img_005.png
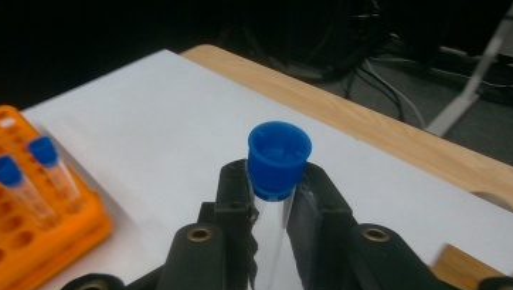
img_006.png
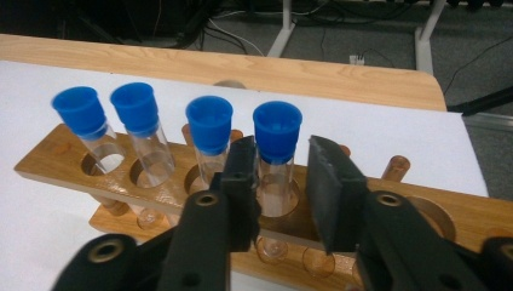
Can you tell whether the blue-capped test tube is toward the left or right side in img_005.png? left
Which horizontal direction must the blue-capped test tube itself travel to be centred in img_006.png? right
